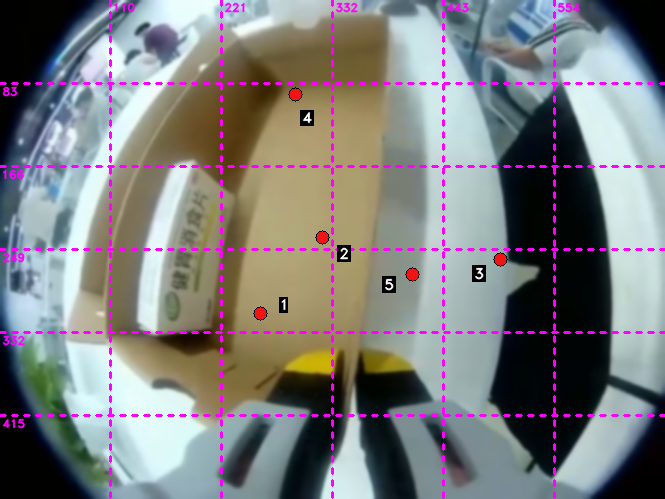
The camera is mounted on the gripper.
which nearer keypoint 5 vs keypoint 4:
keypoint 5
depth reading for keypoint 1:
0.160 m
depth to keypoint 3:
0.135 m
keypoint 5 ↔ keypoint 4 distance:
0.227 m
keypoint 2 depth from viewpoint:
0.164 m
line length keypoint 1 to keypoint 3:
0.191 m
